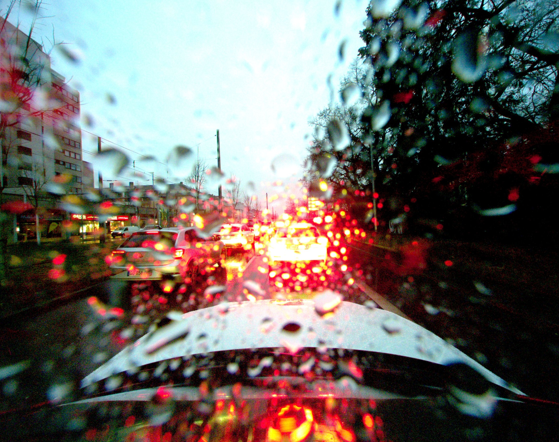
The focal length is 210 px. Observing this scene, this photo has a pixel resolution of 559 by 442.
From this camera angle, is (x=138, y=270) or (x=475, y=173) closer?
(x=138, y=270)

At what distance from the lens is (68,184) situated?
48.1 m

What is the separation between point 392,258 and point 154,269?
24.3 ft

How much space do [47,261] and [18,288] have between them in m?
6.12

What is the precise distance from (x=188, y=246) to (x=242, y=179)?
67.7ft

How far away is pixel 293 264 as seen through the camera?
5.91 m

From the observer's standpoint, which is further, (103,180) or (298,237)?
(103,180)

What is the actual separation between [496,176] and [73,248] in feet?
74.6

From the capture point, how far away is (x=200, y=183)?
1451 cm

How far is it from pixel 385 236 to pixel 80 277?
10.9 metres

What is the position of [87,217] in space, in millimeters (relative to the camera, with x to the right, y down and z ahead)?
(-37595, -493, 40105)

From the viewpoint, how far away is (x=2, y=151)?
4.45 m

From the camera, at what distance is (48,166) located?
41977 millimetres

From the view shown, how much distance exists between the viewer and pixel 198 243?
18.1ft

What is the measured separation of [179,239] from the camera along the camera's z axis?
4.76m

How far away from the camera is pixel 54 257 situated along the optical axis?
9.88 meters

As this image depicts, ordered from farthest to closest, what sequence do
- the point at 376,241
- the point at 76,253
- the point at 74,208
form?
the point at 74,208, the point at 76,253, the point at 376,241

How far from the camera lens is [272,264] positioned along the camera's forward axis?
19.4 feet

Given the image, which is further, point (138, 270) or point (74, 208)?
point (74, 208)

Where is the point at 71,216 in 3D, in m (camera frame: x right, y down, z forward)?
(-37.62, -0.64, 37.17)

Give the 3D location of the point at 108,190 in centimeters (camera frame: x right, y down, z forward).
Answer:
(-2622, -429, 3137)

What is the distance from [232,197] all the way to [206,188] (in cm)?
995

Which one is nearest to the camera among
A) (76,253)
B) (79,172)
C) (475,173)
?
(475,173)
